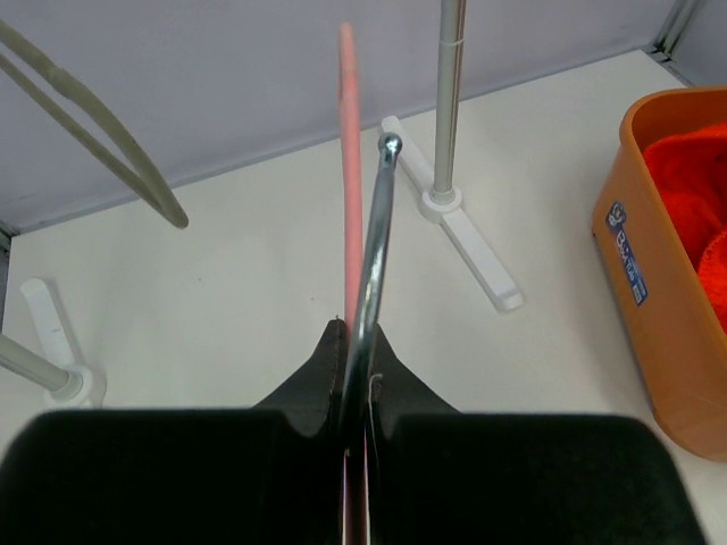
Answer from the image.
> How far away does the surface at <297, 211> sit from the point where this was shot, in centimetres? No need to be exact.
about 65 cm
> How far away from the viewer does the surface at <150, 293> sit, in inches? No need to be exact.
about 23 in
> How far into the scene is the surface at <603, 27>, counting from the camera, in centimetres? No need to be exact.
about 76 cm
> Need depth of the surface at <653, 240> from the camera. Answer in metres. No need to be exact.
about 0.42 m
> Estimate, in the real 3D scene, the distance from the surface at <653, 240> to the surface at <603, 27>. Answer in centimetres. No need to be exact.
about 54 cm
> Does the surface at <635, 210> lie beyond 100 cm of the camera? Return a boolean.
false
